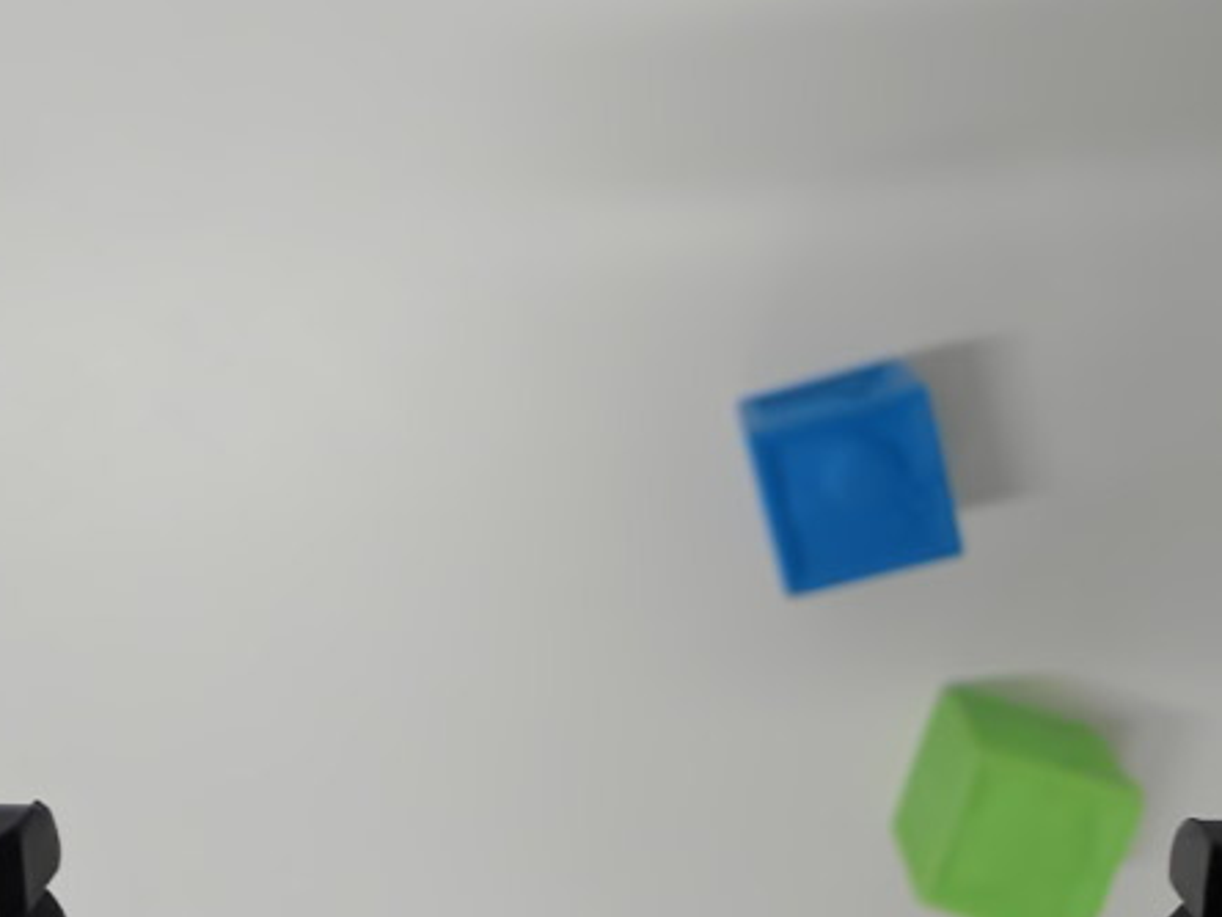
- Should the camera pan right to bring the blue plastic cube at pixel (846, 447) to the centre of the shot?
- yes
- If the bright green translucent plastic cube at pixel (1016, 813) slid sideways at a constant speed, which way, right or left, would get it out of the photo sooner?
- right
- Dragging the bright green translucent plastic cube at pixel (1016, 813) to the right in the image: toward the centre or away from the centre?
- away from the centre
